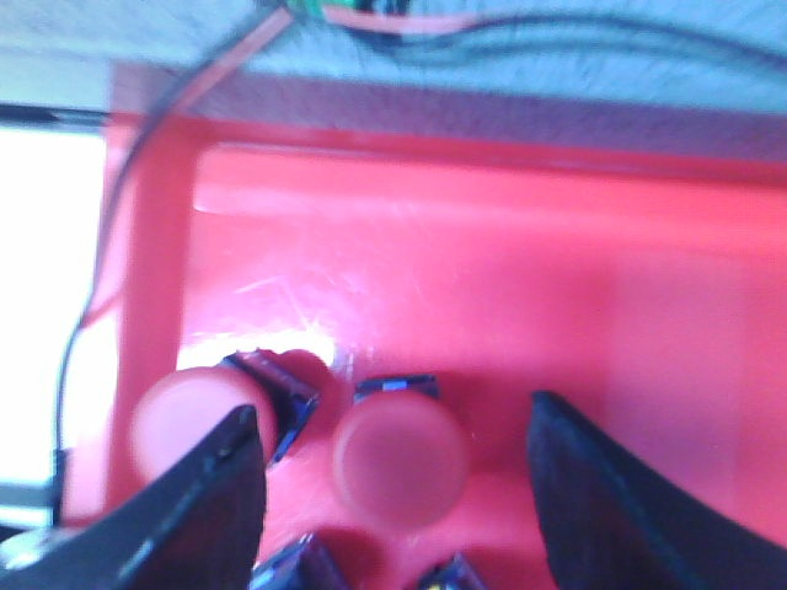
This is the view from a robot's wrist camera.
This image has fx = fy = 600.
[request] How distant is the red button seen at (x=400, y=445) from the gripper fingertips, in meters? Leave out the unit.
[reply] 0.050
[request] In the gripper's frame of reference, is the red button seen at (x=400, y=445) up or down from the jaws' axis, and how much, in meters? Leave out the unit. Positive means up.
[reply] -0.029
